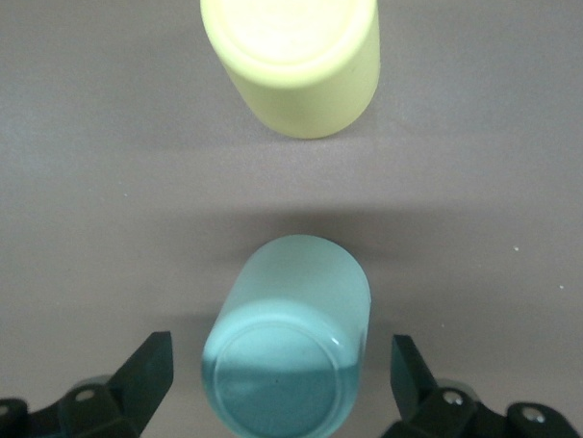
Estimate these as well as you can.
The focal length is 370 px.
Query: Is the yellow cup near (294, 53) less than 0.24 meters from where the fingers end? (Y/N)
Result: Y
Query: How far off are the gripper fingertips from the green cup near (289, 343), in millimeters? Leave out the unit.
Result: 45
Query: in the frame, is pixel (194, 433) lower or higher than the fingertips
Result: lower
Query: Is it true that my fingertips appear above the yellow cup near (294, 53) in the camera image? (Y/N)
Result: N
